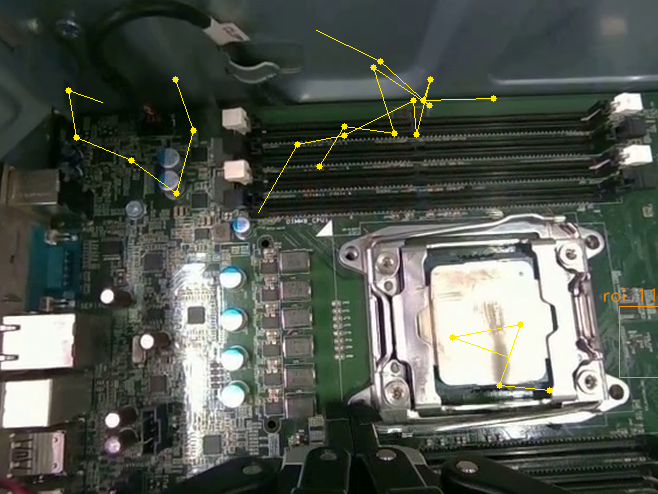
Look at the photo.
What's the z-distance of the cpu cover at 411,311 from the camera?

~168 millimeters

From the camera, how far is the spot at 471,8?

~141 millimeters

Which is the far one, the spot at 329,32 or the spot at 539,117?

the spot at 539,117

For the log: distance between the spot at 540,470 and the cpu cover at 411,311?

~72 millimeters

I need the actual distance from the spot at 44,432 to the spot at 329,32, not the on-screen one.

~160 millimeters

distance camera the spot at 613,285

~179 millimeters

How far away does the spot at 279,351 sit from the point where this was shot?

~169 millimeters

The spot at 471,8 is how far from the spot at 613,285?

~116 millimeters

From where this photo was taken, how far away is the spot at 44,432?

~148 millimeters

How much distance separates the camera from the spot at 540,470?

~165 millimeters

